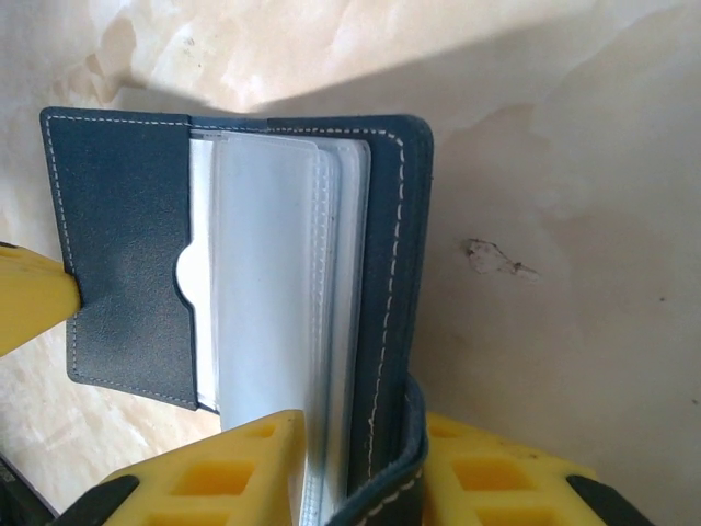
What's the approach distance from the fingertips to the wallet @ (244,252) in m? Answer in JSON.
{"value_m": 0.038}

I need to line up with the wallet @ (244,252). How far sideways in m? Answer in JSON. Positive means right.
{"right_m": -0.029}

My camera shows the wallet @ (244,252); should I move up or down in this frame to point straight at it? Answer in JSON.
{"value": "up"}

